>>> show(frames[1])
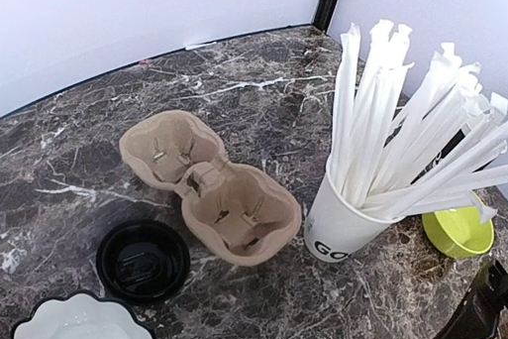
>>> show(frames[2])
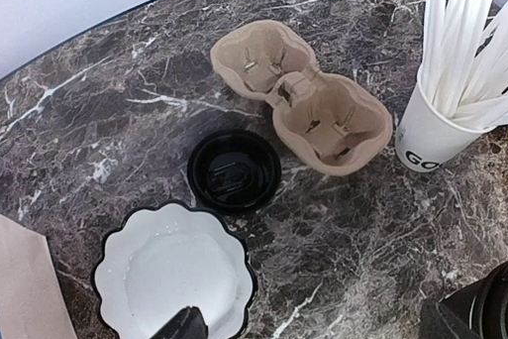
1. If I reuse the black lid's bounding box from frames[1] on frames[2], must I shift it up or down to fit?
up
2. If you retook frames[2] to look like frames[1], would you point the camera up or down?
up
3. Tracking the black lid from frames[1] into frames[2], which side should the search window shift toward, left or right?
right
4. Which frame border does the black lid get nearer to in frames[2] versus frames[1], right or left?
right
